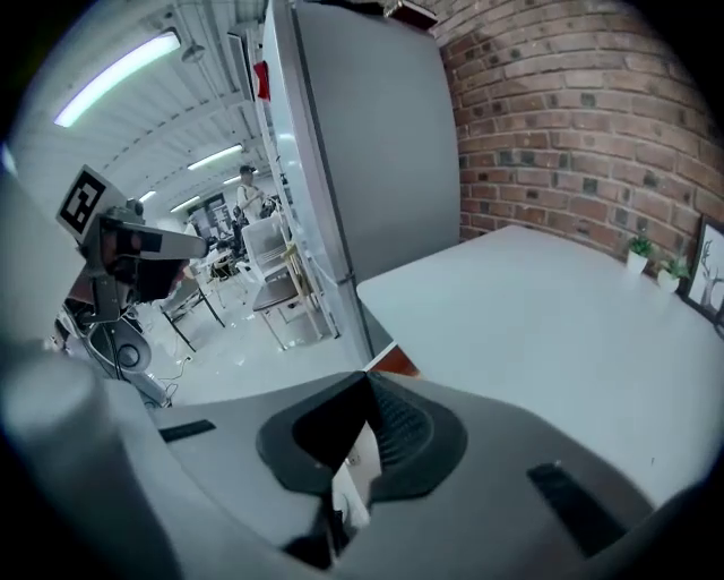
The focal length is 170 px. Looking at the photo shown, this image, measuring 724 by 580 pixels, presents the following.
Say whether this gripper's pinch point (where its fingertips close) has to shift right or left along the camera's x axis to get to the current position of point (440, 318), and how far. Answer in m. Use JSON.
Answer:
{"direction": "right", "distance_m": 0.103}

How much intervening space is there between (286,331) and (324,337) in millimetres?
399

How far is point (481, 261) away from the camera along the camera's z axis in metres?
0.313

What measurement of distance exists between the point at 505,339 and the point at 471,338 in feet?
0.133

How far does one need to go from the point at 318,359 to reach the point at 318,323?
1.185ft

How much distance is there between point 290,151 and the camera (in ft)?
1.170

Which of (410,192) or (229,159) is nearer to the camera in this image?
(410,192)

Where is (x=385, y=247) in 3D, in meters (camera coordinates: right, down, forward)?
(0.052, -0.123, 0.491)

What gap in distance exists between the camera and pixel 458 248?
0.379m

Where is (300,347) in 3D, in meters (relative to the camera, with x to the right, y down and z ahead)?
(-0.514, 0.442, 1.234)

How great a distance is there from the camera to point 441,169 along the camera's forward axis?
47.3cm

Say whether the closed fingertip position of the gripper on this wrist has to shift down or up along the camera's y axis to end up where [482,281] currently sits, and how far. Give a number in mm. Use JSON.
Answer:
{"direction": "up", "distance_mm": 67}

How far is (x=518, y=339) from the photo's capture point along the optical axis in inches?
6.10

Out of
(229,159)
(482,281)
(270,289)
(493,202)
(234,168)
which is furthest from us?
(234,168)

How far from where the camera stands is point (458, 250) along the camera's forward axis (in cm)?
36.7

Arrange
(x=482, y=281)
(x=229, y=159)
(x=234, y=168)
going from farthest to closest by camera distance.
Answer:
(x=234, y=168) → (x=229, y=159) → (x=482, y=281)

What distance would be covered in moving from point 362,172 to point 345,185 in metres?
0.056

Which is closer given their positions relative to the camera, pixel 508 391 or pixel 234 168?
pixel 508 391

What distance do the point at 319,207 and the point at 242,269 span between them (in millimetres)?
1564

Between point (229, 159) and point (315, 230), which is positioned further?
point (229, 159)

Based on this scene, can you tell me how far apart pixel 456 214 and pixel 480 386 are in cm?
63.6

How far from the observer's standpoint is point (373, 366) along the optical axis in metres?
0.357

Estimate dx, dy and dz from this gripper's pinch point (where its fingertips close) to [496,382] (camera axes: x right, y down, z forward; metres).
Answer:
(0.128, 0.034, 0.022)

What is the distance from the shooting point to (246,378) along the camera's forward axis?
1.050 m

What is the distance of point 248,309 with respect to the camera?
182.4cm

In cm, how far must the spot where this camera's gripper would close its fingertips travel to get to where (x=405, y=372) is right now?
34.5

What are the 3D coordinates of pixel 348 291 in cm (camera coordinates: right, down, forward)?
(-5.2, 0.6, 48.5)
